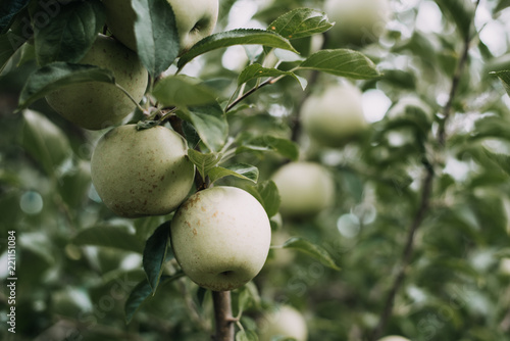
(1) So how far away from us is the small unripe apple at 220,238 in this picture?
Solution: 46.2 cm
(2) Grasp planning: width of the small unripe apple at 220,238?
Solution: 7.1 cm
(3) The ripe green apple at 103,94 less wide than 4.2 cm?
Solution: no
